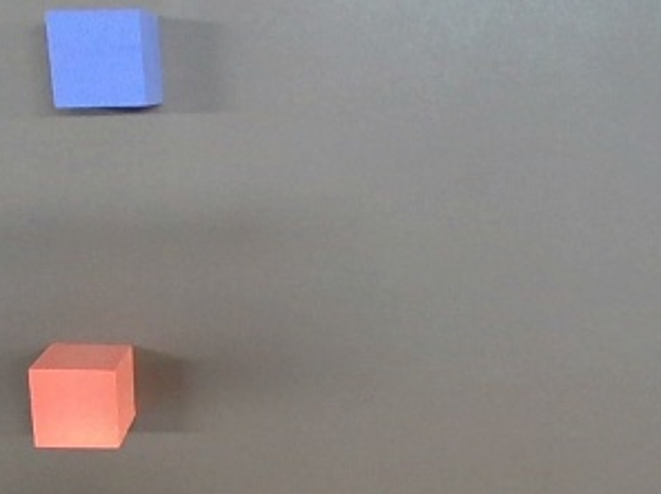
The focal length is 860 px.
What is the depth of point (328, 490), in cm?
70.5
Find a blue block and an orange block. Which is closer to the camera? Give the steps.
Blue block: pixel (105, 52), depth ~ 54.8 cm
Orange block: pixel (81, 383), depth ~ 61.3 cm
Compare the depths: 54.8 < 61.3
Closer to the camera: blue block
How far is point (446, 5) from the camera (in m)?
0.60
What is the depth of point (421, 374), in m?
0.68
